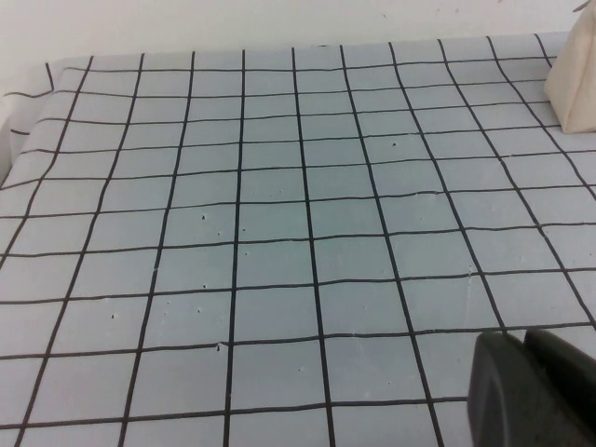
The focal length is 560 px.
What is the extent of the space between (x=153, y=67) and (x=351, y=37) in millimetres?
198

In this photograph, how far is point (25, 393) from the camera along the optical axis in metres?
0.286

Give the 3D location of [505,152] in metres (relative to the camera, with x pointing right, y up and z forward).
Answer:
(0.160, 0.060, 0.430)

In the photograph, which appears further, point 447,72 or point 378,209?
point 447,72

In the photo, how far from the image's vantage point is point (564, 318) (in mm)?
314

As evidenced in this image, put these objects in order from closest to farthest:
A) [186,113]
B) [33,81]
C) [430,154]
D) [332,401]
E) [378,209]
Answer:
[332,401] → [378,209] → [430,154] → [186,113] → [33,81]

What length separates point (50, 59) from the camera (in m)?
0.548

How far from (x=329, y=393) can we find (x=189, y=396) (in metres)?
0.070

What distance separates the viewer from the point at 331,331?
1.018ft

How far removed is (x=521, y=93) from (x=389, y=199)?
19.3 centimetres

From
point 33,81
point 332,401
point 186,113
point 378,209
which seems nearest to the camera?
point 332,401

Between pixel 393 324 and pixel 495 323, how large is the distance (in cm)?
5.6

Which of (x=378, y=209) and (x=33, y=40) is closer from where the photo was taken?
(x=378, y=209)

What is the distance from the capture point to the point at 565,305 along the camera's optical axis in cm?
32.0

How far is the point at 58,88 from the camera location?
0.521 metres

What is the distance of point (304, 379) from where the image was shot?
28.8cm

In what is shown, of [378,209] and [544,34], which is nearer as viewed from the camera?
[378,209]

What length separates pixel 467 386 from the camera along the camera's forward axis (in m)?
0.284

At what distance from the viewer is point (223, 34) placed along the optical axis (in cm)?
55.1

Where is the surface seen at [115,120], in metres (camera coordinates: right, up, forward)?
(-0.152, 0.094, 0.481)

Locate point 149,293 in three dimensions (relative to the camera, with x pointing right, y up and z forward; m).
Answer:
(-0.086, -0.037, 0.334)

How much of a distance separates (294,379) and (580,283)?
0.180m

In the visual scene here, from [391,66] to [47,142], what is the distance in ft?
1.032
